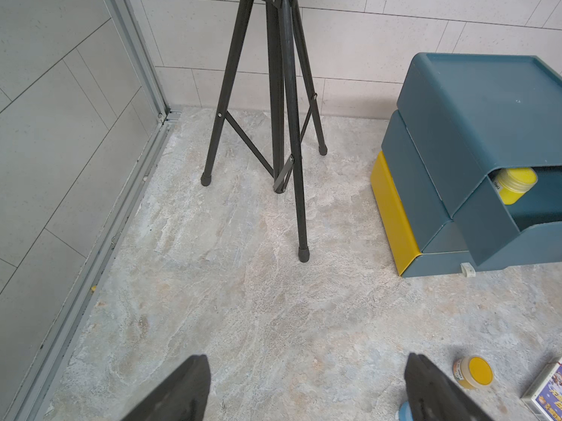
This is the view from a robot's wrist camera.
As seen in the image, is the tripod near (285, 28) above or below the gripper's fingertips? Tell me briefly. The tripod near (285, 28) appears above the gripper's fingertips in the image.
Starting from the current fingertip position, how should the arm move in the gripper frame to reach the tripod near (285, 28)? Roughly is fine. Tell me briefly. 1 in left, 5 in up and 9 in forward.
